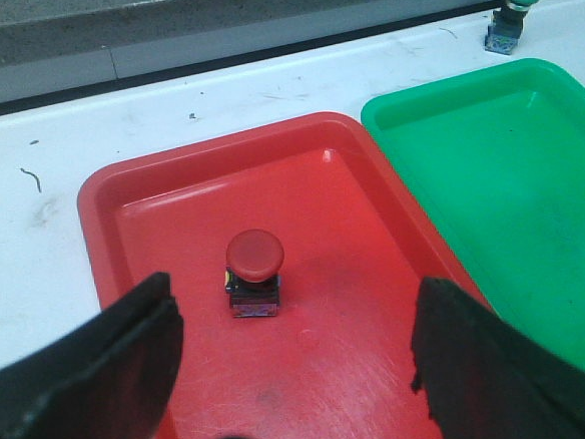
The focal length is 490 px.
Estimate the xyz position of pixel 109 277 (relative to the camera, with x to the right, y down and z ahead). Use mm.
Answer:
(-131, 41, 360)

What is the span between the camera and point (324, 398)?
1.154ft

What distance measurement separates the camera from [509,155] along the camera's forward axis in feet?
1.639

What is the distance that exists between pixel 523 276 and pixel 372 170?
6.18 inches

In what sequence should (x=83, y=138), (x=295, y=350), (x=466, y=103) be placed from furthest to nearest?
1. (x=466, y=103)
2. (x=83, y=138)
3. (x=295, y=350)

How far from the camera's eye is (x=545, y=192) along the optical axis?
47.4 centimetres

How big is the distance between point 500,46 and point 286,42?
26.6cm

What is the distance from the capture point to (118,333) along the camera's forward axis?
0.083 m

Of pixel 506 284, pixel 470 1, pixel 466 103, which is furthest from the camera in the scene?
pixel 470 1

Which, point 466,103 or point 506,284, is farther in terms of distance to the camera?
point 466,103

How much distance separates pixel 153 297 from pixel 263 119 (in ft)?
1.403

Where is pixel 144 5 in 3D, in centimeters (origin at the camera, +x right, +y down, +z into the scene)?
(-13.4, -19.5, 44.5)

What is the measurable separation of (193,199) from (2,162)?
0.176 meters

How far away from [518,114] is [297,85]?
9.74 inches

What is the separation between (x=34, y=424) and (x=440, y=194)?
44.1cm

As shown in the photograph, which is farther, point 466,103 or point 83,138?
point 466,103

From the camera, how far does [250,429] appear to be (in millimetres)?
337

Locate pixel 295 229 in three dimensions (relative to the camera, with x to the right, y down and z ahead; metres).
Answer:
(0.002, 0.008, 0.430)

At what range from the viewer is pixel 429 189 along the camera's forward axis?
46.7 cm

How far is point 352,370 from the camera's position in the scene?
0.364m

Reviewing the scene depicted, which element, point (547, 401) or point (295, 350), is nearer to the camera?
point (547, 401)

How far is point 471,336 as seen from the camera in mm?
88

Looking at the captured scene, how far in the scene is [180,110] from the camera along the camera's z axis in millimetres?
505
